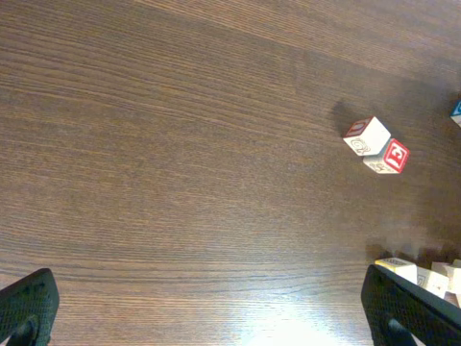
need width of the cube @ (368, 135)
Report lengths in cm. Roughly 4.0 cm
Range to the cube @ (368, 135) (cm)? Roughly 33.7 cm
